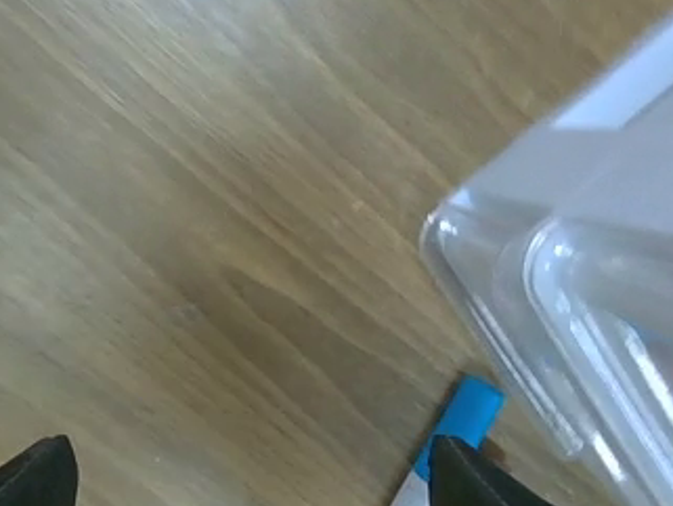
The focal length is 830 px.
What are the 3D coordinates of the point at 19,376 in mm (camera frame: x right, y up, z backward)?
(-83, -32, -209)

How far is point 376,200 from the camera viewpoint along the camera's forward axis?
0.214 meters

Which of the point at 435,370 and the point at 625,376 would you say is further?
the point at 435,370

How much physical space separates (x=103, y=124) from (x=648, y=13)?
137 mm

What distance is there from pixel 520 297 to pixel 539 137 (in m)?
0.063

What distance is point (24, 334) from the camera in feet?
0.683

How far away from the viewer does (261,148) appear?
209mm

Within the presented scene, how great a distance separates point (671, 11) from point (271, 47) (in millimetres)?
100

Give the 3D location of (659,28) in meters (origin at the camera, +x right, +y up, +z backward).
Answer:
(0.079, 0.054, -0.214)

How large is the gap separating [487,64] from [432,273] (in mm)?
54

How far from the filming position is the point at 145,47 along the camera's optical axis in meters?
0.202

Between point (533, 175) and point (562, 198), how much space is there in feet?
0.095

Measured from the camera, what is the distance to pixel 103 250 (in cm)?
20.8

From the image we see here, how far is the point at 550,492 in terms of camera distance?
0.758 ft

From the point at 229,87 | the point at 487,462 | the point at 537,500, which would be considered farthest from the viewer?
the point at 229,87

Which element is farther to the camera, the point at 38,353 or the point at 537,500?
the point at 38,353

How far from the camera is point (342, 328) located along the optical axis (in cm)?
21.8

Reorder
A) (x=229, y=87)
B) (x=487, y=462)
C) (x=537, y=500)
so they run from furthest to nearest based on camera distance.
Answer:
(x=229, y=87), (x=487, y=462), (x=537, y=500)

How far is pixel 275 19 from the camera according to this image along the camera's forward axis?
8.08 inches

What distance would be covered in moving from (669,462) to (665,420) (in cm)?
1.4

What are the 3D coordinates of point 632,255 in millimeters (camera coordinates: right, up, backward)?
(44, -1, -126)

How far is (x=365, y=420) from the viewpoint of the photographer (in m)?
0.222
